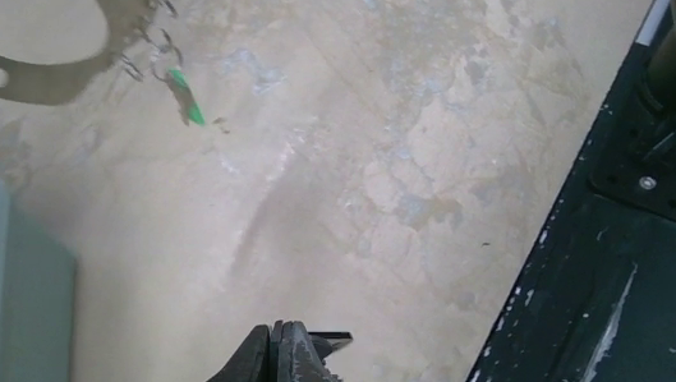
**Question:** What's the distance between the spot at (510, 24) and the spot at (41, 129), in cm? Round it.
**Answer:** 41 centimeters.

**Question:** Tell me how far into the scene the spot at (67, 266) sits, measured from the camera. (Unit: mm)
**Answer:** 399 millimeters.

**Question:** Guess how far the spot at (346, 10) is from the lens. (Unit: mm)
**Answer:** 487 millimeters.

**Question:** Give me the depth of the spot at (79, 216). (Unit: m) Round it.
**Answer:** 0.43 meters.

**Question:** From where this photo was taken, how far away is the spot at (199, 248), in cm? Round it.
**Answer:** 41 centimeters.

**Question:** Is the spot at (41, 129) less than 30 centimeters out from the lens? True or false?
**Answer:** False.

